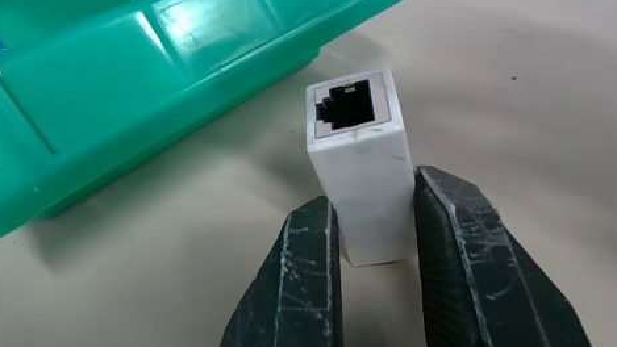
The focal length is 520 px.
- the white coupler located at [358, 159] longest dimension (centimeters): 4
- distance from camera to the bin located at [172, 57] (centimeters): 12
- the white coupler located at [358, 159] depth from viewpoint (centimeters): 9
